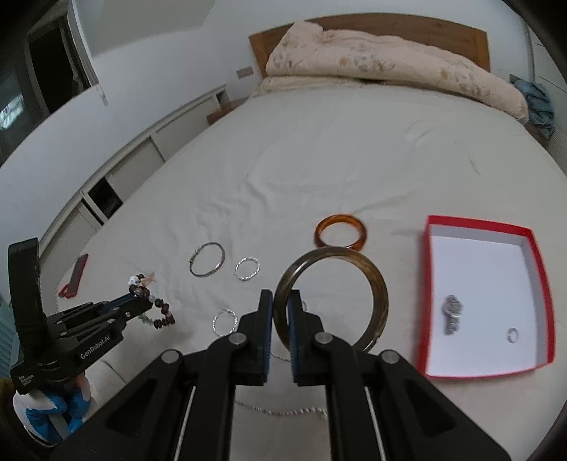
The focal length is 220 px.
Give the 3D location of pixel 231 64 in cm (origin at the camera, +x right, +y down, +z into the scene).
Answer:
(-44.9, -159.2, 148.0)

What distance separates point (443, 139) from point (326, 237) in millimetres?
470

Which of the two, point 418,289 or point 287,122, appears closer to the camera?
point 418,289

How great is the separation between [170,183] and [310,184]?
0.475 metres

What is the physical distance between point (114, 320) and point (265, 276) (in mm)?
203

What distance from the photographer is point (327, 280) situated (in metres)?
0.269

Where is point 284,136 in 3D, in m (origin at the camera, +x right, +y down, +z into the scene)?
(0.012, -0.306, 0.605)

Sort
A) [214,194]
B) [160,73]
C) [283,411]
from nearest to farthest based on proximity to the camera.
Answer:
1. [283,411]
2. [214,194]
3. [160,73]

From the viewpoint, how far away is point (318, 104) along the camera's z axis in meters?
0.775

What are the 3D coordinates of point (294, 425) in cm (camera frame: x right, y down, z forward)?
(1.5, 19.1, 16.1)

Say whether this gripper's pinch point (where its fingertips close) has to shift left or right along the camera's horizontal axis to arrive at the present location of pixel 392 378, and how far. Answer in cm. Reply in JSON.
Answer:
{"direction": "right", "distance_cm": 3.3}

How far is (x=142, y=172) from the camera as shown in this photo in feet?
4.137

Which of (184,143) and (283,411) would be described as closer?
(283,411)

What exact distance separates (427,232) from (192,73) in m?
1.995

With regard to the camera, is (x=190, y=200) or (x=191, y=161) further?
(x=191, y=161)

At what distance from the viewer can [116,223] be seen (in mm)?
593

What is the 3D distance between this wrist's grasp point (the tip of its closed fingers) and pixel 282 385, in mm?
138

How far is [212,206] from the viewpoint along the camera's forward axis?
1.490 feet

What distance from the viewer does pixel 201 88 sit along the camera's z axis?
1470mm

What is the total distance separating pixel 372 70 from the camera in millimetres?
817

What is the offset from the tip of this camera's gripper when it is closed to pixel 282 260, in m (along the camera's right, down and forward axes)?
(0.001, -0.006, 0.180)

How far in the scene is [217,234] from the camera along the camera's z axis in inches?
15.28

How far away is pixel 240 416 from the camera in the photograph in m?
0.178

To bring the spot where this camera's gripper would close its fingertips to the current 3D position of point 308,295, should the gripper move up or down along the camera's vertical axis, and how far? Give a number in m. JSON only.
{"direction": "down", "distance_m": 0.033}

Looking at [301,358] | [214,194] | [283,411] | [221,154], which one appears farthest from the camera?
[221,154]

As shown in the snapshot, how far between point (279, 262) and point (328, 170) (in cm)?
23.4

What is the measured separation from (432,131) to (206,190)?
65.2 cm
